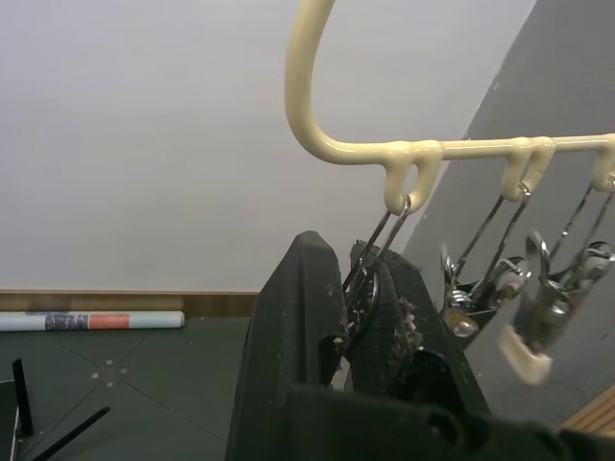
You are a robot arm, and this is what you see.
Q: Which one is less deep in the scene, the surface at 44,442 or the surface at 129,336?
A: surface at 44,442
Q: For the log: distance between the surface at 387,370 and the surface at 129,336? [cm] A rough figure will do.
A: 104
Q: How far back from the lens is the surface at 475,144? [cm] A rough figure will do.
A: 14
